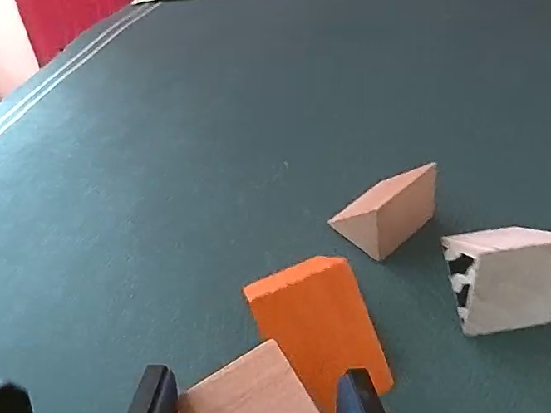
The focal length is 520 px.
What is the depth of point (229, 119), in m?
0.258
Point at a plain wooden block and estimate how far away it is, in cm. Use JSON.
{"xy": [397, 206], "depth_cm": 16.0}
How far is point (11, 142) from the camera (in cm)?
30.8
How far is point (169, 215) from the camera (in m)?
0.218
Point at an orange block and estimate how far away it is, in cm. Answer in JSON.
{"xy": [309, 307], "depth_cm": 13.8}
